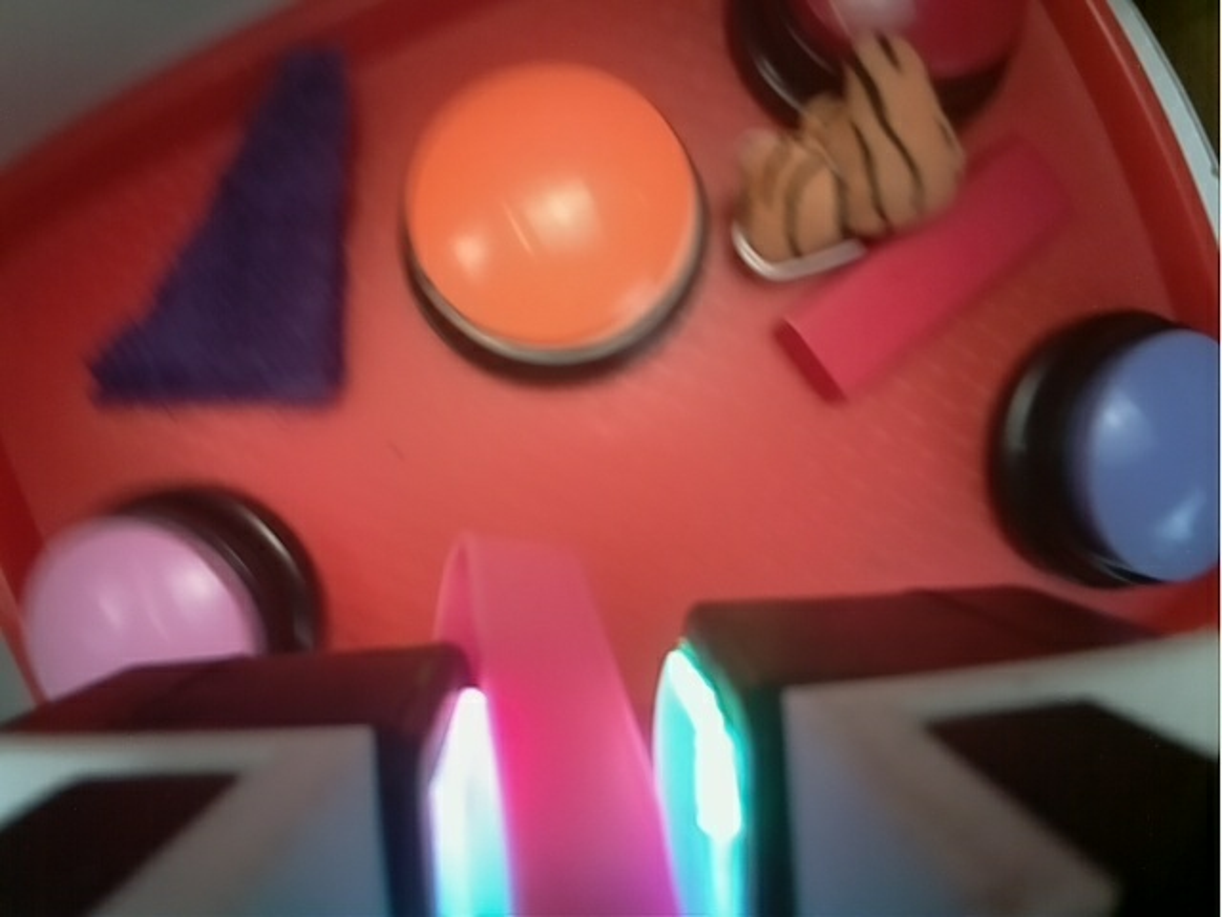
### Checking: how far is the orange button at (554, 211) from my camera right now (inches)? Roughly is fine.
6 inches

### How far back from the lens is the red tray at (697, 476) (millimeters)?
191 millimeters

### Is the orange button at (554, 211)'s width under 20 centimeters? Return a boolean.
True

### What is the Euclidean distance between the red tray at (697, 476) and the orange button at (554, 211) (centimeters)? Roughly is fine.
9 centimeters

